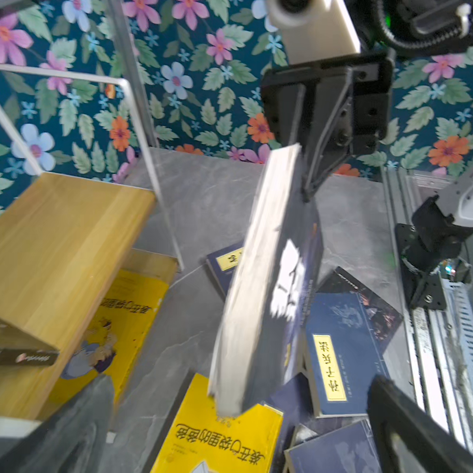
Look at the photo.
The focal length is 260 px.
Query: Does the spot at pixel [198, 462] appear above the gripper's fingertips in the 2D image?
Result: no
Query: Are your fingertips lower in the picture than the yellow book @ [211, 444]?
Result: no
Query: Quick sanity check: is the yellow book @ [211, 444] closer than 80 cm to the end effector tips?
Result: yes
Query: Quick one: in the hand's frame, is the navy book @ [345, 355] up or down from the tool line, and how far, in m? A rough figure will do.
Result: down 0.26 m
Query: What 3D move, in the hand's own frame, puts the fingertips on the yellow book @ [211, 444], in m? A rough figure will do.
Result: left 0.04 m, down 0.32 m, forward 0.15 m
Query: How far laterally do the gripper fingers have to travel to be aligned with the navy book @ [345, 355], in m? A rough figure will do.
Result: right 0.17 m
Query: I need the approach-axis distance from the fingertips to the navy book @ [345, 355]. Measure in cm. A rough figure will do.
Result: 24 cm
